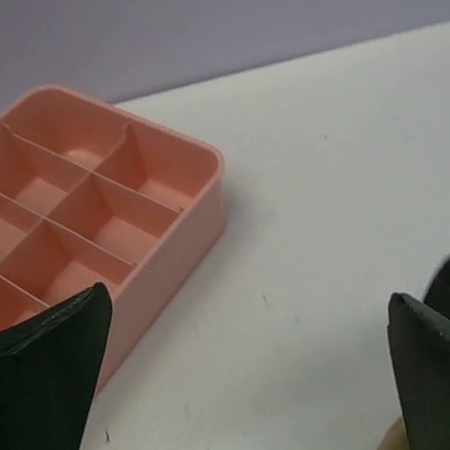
| the pink divided tray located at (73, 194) left-right relation to gripper | Left |
| tool tip to the pink divided tray along axis | 0.227 metres |
